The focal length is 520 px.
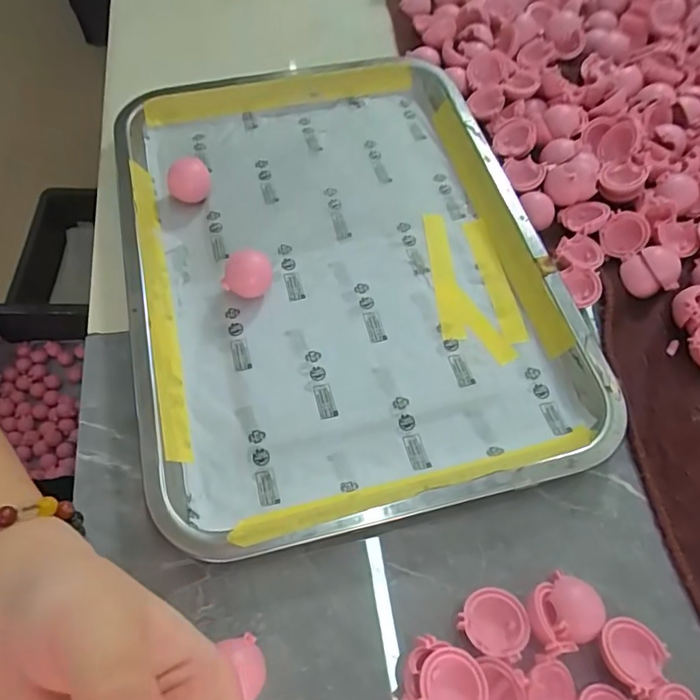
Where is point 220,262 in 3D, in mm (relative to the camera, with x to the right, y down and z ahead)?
(-85, -57, 340)

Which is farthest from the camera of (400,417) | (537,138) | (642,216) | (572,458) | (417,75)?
(417,75)

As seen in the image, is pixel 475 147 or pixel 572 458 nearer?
pixel 572 458

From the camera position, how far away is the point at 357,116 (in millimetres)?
424

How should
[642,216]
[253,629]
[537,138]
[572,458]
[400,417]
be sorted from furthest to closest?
1. [537,138]
2. [642,216]
3. [400,417]
4. [572,458]
5. [253,629]

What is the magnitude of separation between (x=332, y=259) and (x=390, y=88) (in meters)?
0.179

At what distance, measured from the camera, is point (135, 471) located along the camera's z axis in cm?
28.0

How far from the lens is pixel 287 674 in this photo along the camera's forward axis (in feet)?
0.778

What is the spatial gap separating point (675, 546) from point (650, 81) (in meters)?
0.349

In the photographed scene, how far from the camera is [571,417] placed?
11.97 inches

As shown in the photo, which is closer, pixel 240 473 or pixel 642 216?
pixel 240 473

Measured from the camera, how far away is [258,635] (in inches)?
9.57

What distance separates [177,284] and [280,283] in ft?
0.218

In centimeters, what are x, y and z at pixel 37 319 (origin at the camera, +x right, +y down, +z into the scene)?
(-57.3, -5.6, 93.4)

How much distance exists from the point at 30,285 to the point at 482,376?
4.294 ft

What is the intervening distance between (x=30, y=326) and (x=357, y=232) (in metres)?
0.839

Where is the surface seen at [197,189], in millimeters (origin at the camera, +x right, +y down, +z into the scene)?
(-109, -113, 368)

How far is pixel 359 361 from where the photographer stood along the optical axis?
1.039ft

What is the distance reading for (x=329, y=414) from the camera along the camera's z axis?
30.0cm

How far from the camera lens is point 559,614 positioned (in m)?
0.245

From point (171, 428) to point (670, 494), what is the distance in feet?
0.904

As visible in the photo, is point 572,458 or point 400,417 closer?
point 572,458

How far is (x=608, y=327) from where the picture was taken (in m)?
0.336
